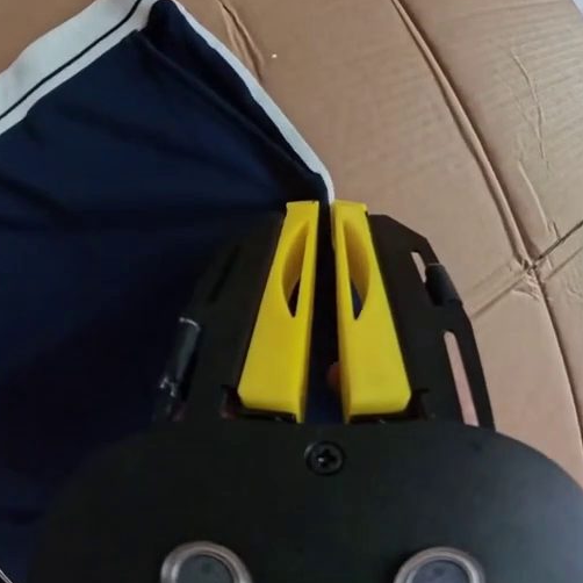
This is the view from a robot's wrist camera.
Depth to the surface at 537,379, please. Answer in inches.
11.5 in or so.

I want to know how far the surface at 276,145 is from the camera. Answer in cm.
Depth: 23.0 cm.

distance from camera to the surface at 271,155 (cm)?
Estimated at 23.0 cm.

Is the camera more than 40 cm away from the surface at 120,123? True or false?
false

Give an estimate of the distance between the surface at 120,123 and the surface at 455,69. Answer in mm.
They're about 319 mm apart.

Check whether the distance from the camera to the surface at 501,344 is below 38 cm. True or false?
true

